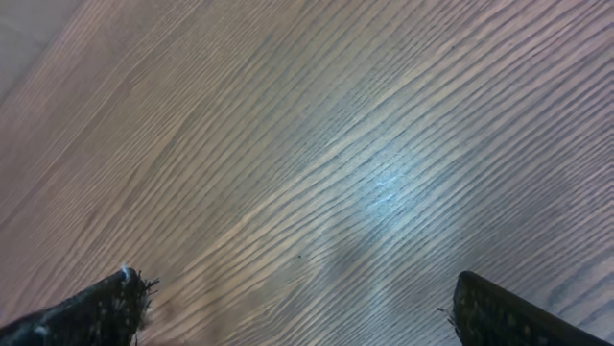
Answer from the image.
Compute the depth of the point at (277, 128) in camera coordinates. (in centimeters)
Around 27.0 centimeters.
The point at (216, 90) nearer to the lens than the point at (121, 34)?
Yes.
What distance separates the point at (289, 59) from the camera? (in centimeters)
Around 27.7 centimeters.
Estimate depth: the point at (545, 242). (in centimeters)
Around 19.1 centimeters.
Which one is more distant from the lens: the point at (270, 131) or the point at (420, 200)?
The point at (270, 131).
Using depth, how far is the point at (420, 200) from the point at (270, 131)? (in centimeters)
Around 13.6 centimeters.
